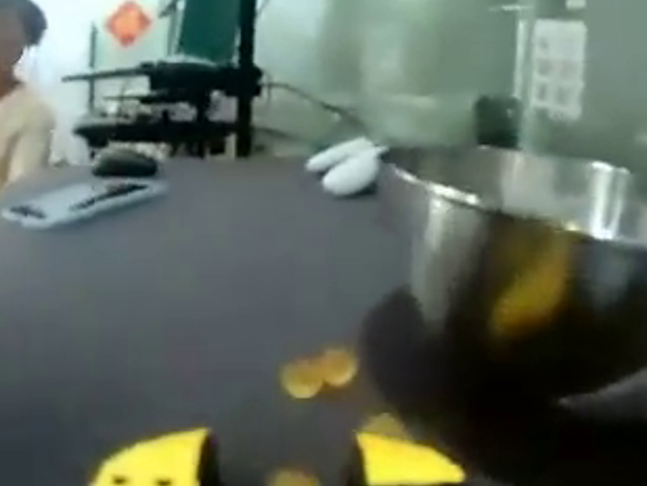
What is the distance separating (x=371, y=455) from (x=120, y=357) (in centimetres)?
12.3

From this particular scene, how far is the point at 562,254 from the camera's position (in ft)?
0.293

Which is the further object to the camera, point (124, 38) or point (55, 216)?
point (124, 38)

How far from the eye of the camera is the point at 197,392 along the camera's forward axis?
0.518 feet

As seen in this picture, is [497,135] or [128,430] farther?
[497,135]

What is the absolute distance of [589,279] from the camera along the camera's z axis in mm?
88

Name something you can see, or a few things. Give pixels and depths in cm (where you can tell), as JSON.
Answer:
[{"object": "person", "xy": [11, 116]}, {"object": "phone", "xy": [78, 202], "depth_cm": 37.7}, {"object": "stainless steel bowl", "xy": [597, 273], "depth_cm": 8.6}]

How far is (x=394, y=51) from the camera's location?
878mm

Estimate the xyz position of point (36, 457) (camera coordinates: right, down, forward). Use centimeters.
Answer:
(-9.2, 7.2, 11.0)

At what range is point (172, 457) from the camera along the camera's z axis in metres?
0.088

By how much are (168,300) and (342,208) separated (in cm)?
25.7

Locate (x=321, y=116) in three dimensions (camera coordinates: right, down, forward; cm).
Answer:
(-0.2, -35.6, 120.7)

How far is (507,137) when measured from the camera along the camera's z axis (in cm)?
65.3

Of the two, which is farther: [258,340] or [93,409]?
[258,340]

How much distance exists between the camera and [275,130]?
1.512 metres

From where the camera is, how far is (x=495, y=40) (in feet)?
2.068

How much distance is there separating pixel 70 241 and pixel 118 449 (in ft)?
0.725

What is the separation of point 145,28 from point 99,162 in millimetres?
3242
